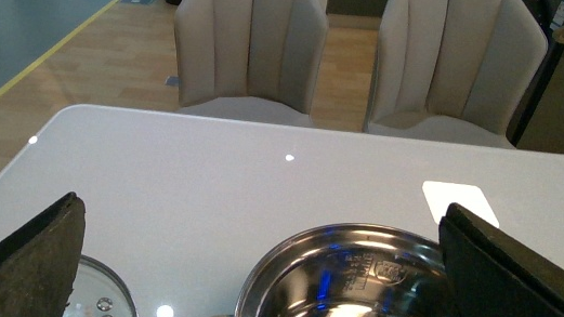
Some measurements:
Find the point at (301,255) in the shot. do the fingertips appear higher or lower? In the shot, the fingertips appear higher than the point at (301,255).
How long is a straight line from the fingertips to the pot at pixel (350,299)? Distance from the claw tips to the pot at pixel (350,299) is estimated at 350 mm.
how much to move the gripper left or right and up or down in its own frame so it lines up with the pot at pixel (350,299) In gripper coordinates, pointing the fingers straight at the pot at pixel (350,299) calls for a shift of 112 mm right and 274 mm down.
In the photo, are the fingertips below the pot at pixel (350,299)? No.
